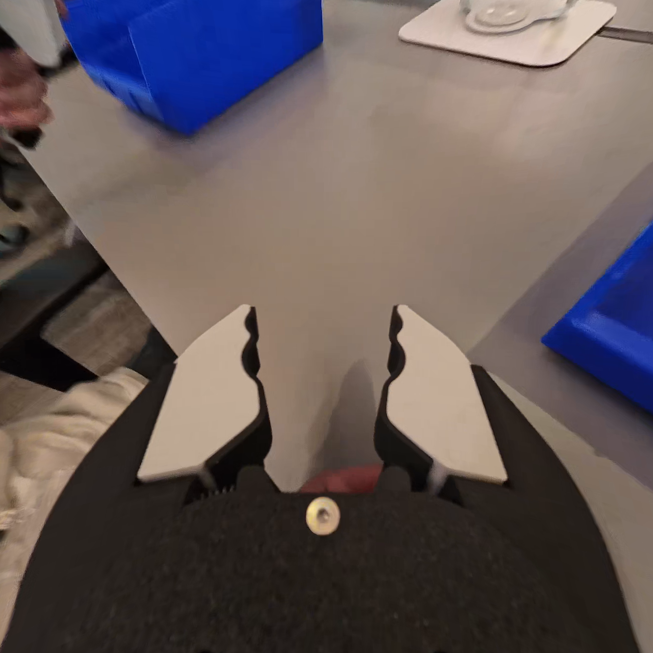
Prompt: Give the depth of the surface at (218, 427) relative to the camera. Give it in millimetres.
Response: 69 mm

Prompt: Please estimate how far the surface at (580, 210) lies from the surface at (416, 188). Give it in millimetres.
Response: 129 mm

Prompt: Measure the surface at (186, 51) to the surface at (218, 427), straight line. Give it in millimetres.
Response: 416 mm

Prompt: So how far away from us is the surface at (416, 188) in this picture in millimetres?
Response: 256 mm

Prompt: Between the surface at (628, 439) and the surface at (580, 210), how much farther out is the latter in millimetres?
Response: 70 mm

